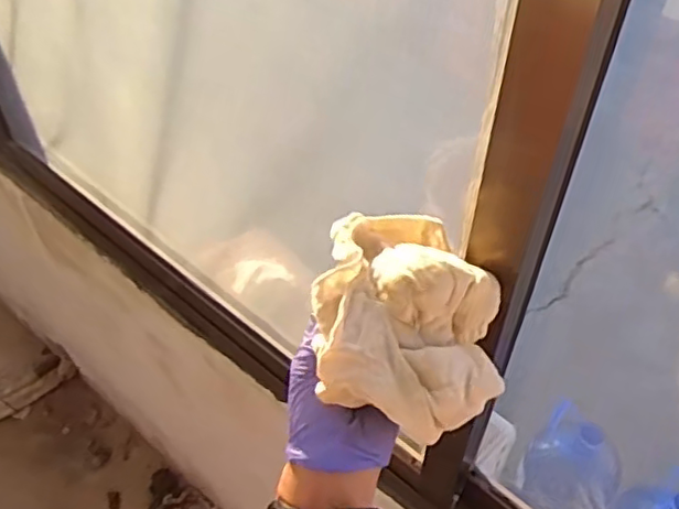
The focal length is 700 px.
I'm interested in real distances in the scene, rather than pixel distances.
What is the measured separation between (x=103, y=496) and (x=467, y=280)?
1348 millimetres

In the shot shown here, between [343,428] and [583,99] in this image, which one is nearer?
[583,99]

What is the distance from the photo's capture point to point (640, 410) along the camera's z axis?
98.72 inches

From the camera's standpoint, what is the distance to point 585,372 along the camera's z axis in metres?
2.532

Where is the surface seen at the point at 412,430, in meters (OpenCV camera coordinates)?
(0.048, 0.115, 0.448)

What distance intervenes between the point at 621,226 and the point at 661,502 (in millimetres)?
1405

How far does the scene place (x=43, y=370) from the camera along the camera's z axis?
1.787 m

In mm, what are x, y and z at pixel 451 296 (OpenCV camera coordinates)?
(78, 29, 476)

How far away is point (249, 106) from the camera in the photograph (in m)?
0.672

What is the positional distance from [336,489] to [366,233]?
184mm

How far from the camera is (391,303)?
1.532ft

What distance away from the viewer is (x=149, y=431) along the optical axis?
1632 millimetres

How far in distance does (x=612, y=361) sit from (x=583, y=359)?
10.8cm

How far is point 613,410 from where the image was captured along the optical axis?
2.503 m

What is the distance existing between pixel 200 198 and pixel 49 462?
3.496ft

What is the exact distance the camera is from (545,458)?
1502 mm

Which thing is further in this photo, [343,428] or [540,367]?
[540,367]

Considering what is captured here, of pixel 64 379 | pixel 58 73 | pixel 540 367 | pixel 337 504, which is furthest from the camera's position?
pixel 540 367

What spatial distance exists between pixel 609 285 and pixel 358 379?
7.604 ft

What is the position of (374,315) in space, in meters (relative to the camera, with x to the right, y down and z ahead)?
(0.023, 0.040, 0.453)

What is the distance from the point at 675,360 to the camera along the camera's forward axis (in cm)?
253.5

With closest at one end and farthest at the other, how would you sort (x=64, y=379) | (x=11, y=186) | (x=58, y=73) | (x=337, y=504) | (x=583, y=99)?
(x=583, y=99), (x=337, y=504), (x=58, y=73), (x=11, y=186), (x=64, y=379)
